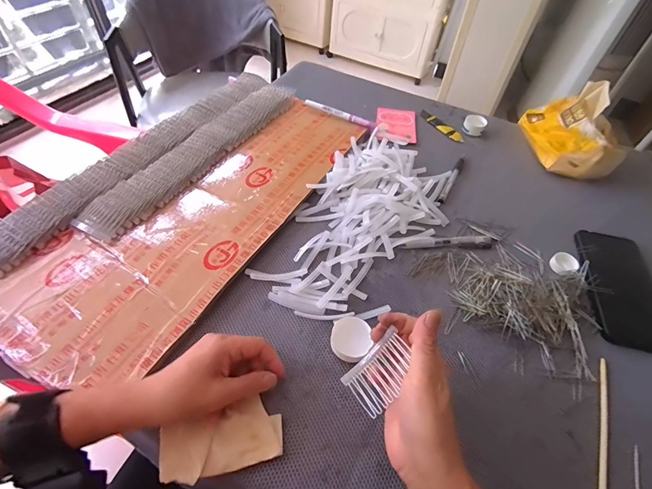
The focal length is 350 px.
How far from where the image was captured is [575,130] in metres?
0.556

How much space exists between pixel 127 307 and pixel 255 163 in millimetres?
268

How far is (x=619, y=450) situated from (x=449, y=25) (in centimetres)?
233.6

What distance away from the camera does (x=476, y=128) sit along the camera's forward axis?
622 mm

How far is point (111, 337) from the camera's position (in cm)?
34.9

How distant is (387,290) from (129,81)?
3.962 feet

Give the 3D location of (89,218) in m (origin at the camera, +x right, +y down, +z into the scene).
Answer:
(-0.303, -0.033, 0.444)

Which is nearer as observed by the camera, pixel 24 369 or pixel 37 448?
pixel 37 448

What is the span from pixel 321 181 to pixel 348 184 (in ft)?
0.130

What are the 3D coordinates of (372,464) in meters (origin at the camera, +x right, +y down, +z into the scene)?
(0.041, 0.193, 0.304)

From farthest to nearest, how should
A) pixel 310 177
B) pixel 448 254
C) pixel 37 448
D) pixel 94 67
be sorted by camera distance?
1. pixel 94 67
2. pixel 310 177
3. pixel 448 254
4. pixel 37 448

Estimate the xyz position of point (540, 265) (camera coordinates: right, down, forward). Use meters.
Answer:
(0.275, 0.027, 0.444)

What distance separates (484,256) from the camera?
0.448m

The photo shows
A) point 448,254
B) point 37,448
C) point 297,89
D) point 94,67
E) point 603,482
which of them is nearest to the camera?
point 37,448

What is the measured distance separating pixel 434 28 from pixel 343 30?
0.581 meters

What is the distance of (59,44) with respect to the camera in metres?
1.846

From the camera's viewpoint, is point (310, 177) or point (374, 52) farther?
point (374, 52)

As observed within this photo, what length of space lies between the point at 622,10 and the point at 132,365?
2.110 metres

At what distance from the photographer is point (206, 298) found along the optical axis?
37.5cm

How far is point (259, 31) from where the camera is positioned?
1203 millimetres

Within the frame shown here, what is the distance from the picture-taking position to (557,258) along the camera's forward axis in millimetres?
447

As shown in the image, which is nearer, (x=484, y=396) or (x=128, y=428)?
(x=128, y=428)

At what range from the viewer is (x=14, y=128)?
1632 millimetres
